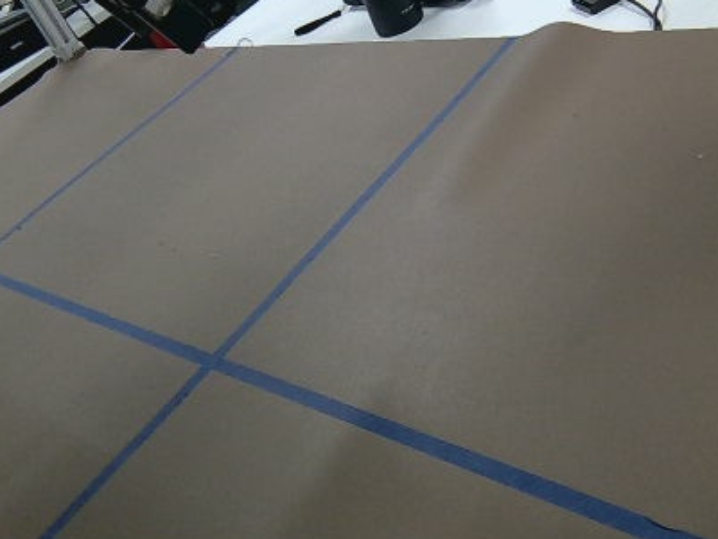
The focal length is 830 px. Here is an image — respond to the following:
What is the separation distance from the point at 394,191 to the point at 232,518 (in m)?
0.277

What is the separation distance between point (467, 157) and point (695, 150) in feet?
0.542

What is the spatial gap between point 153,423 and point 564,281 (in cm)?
26.7

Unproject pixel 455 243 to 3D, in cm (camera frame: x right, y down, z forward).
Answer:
(6.3, -1.7, 54.0)

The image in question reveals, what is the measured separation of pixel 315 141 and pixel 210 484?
0.358 m

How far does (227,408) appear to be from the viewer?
50.8cm

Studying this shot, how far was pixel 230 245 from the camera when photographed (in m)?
0.654

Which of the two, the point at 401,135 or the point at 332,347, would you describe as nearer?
the point at 332,347

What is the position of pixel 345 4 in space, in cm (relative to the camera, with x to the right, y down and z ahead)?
(-2.1, -41.1, 127.4)

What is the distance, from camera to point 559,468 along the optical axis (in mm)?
381

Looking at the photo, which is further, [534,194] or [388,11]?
[388,11]

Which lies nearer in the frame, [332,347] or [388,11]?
[332,347]

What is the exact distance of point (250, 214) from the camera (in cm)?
67.8

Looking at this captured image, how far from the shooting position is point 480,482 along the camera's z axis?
39.3 cm

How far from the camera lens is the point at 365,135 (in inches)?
27.77

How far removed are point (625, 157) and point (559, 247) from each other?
8.9cm

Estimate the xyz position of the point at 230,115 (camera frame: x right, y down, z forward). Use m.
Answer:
(-0.132, -0.158, 0.852)

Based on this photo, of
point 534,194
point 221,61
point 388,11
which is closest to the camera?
point 534,194

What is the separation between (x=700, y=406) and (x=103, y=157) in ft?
2.327

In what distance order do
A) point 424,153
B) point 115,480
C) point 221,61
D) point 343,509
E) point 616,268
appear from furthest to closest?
point 221,61 → point 424,153 → point 115,480 → point 616,268 → point 343,509

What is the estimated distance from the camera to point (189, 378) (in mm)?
546

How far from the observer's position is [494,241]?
525 millimetres

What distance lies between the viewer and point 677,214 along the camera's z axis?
1.558 feet
